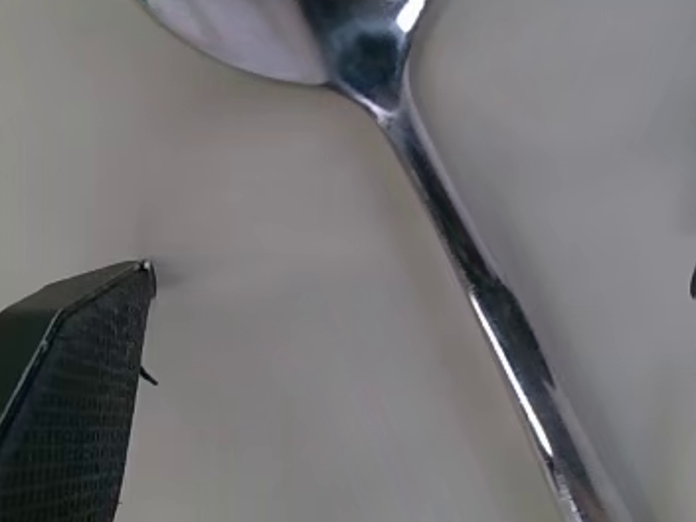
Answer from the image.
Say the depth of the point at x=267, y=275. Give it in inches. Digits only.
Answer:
4.3
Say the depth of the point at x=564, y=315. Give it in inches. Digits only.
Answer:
4.4
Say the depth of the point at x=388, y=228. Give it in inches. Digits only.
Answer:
4.3
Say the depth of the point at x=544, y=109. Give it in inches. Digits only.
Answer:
4.3
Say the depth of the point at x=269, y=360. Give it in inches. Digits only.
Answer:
4.3
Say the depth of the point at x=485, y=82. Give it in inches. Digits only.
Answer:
4.3
